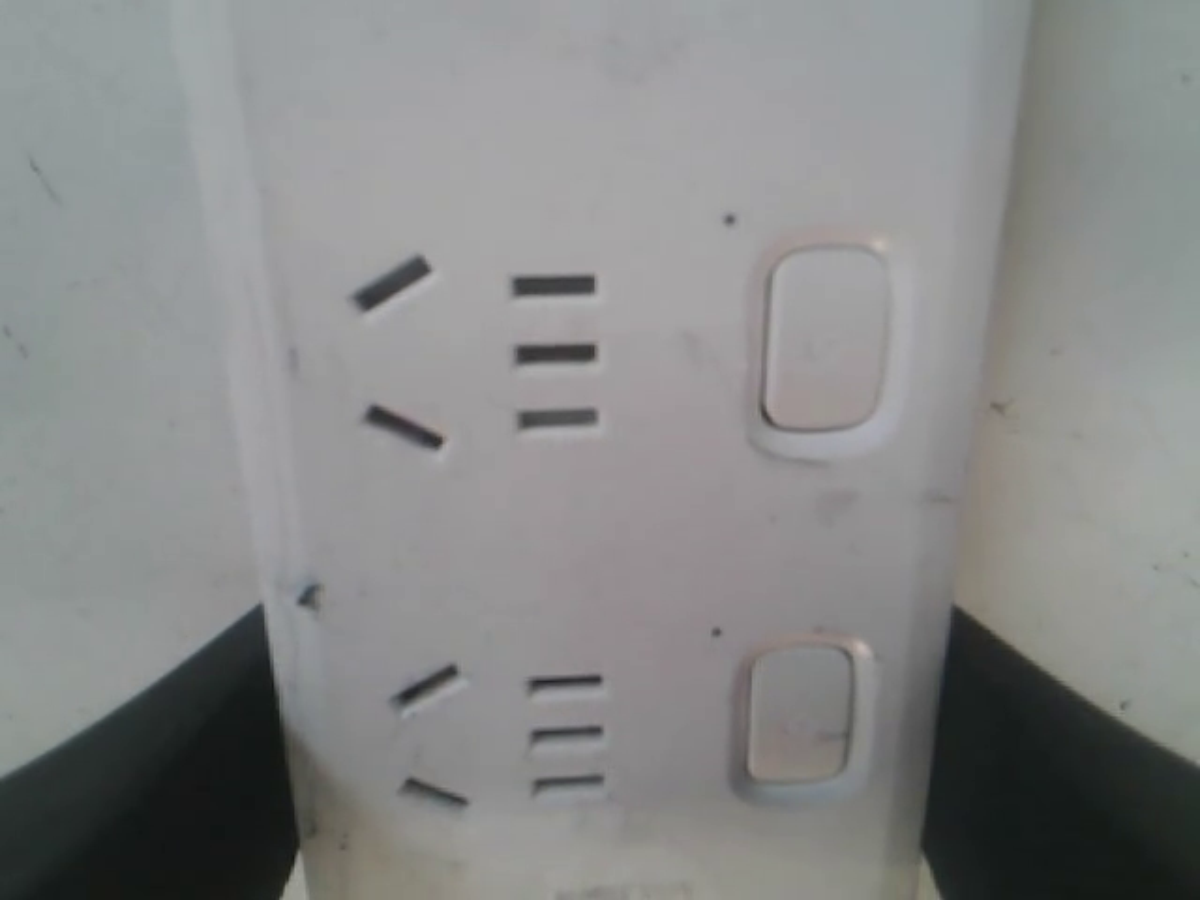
Operator: How long is the switch at [827, 291], as best you can tell? A rough figure will do.
Robot: 15 millimetres.
Operator: How much distance separates the camera from the switch at [827, 291]? A rough figure will do.
Robot: 73 millimetres.
